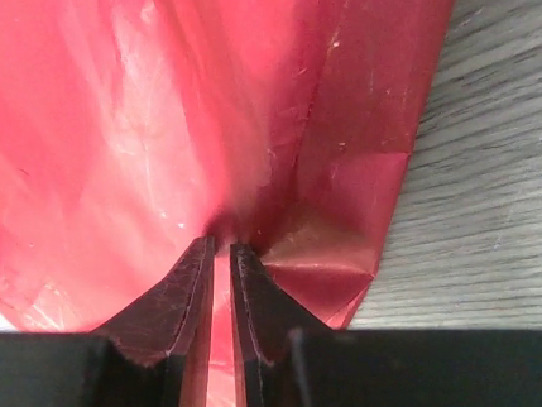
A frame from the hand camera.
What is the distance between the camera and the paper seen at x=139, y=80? ~14.2 cm
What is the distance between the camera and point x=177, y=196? ~15.6 cm
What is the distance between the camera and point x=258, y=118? ~12.7 cm
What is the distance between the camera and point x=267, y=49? ~11.7 cm
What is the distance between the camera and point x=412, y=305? ~13.4 cm
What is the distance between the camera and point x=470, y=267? ~12.0 cm
